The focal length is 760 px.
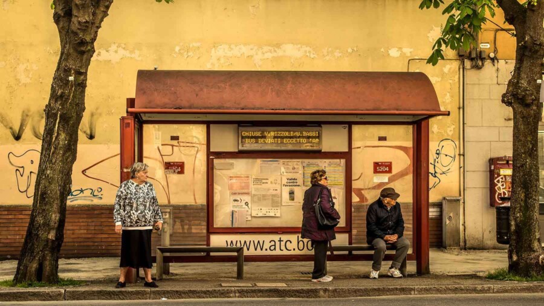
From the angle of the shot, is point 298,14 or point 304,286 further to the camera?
point 298,14

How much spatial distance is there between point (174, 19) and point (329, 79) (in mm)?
4080

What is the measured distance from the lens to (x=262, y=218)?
11422 mm

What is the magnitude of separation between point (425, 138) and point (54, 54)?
22.1 feet

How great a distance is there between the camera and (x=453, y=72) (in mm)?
14266

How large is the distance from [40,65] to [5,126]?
1.23 metres

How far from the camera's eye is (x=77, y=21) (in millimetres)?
9922

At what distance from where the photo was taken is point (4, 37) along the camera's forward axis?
13430 mm

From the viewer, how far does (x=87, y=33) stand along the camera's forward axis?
9.97m

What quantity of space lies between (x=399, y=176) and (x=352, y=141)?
35.7 inches

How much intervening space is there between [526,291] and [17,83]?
29.7 ft

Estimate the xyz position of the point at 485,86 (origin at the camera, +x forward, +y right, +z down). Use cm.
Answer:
(1430, 399, -124)

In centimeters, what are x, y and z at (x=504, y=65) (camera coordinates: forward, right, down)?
(1437, 438, -165)

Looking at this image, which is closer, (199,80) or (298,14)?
(199,80)

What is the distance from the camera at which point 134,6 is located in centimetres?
1368

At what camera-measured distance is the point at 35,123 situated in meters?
13.4

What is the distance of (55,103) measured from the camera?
995cm

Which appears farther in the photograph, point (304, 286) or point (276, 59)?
point (276, 59)

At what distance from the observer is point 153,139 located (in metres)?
11.2

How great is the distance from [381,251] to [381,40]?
489 centimetres

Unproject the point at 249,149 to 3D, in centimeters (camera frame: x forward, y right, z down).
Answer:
(1130, -34, -6)
